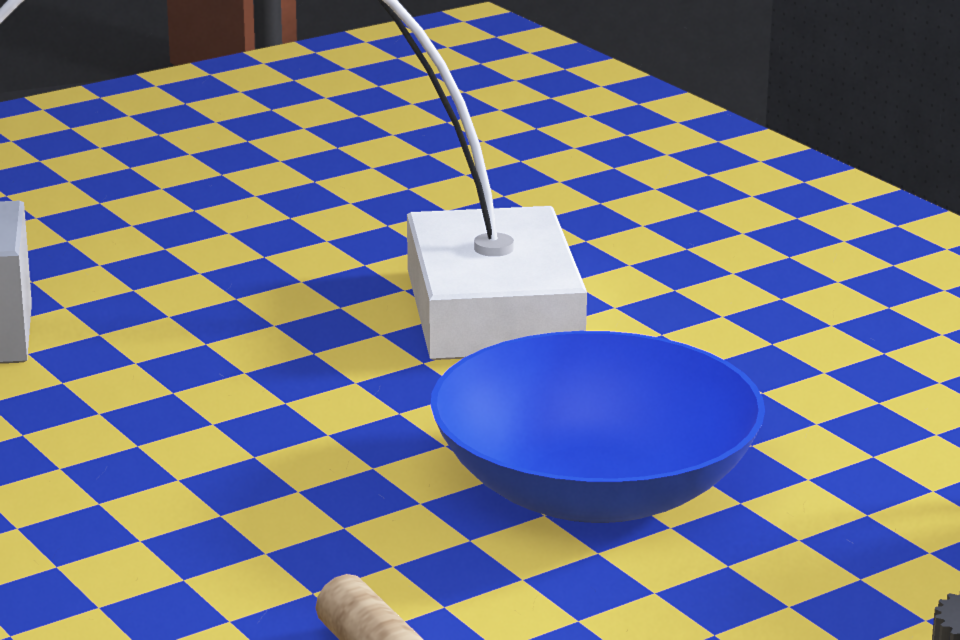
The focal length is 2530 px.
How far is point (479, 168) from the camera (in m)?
1.366
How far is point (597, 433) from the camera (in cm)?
124.2
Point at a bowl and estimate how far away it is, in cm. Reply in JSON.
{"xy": [597, 422], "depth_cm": 124.5}
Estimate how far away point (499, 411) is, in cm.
123.3
